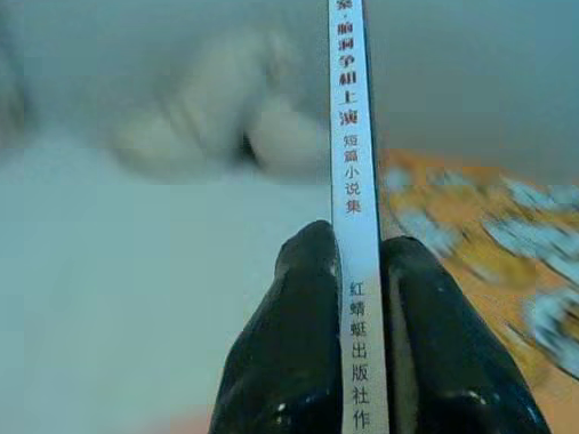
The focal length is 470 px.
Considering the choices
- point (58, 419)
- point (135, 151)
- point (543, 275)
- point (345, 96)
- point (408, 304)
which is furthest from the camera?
point (135, 151)

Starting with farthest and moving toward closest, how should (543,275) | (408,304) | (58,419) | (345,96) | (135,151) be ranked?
(135,151) > (543,275) > (58,419) > (345,96) > (408,304)

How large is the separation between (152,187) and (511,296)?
2.073 ft

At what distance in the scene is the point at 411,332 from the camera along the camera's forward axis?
6.9 centimetres

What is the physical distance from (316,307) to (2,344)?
494 mm

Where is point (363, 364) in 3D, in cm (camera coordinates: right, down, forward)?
(1.4, 2.7, 8.5)

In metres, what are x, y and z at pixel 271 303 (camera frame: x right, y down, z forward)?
(-0.003, 0.014, 0.077)

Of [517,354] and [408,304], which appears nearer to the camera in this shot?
[408,304]

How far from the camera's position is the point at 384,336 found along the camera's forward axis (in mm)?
86

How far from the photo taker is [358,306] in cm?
8.9

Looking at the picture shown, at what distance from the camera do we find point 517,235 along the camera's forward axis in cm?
81.5

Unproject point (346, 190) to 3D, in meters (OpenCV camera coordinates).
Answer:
(0.012, -0.006, 0.100)

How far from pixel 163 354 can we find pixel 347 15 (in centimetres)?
42.5

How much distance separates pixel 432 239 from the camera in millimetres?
764

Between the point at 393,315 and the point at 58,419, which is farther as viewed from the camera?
the point at 58,419

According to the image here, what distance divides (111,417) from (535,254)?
662 millimetres

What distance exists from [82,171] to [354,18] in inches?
35.83

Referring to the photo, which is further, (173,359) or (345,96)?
(173,359)

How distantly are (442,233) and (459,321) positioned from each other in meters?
0.758

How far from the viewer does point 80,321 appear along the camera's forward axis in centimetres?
50.7

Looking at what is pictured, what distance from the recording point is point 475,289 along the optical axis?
2.024 feet

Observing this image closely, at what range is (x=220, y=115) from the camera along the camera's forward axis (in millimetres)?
960

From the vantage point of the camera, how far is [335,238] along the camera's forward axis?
0.095 metres
